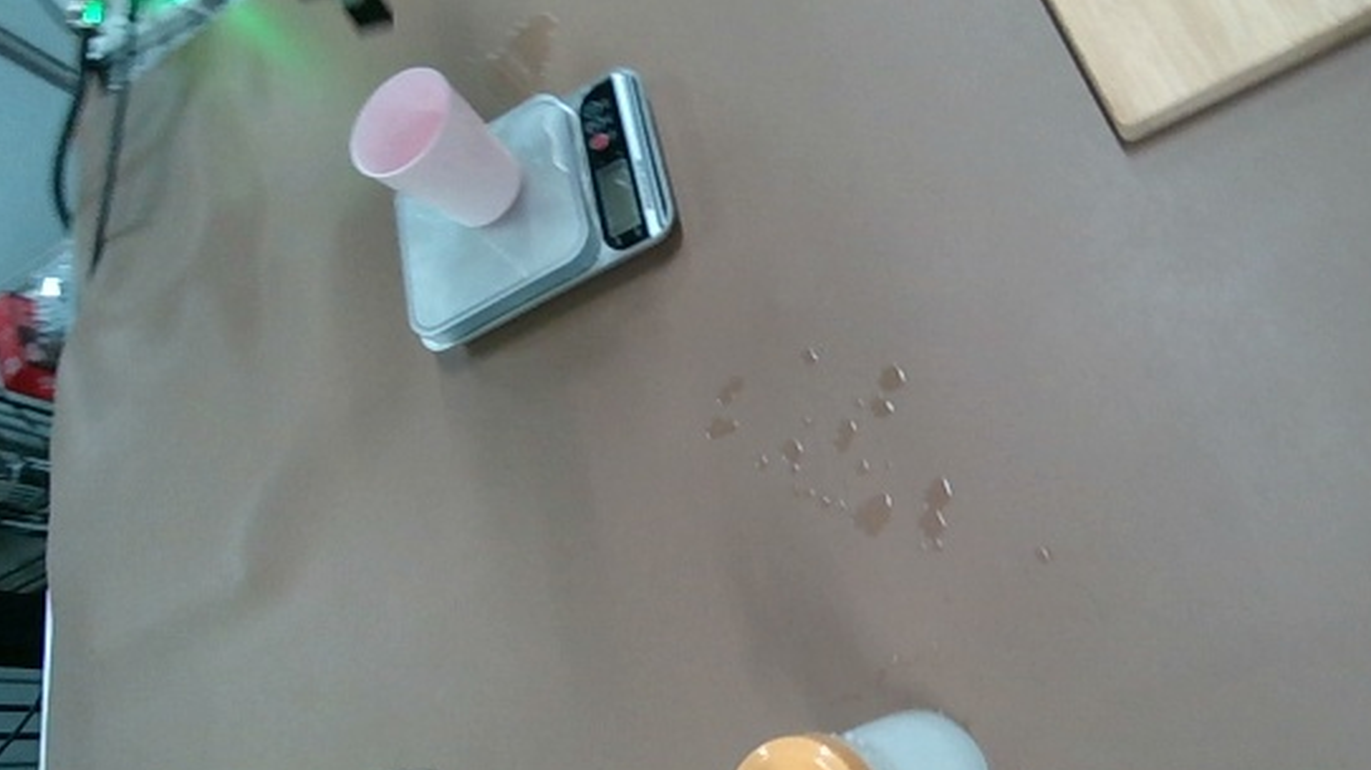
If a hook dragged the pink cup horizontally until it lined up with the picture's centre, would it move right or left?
Right.
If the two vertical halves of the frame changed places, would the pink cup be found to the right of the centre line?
Yes.
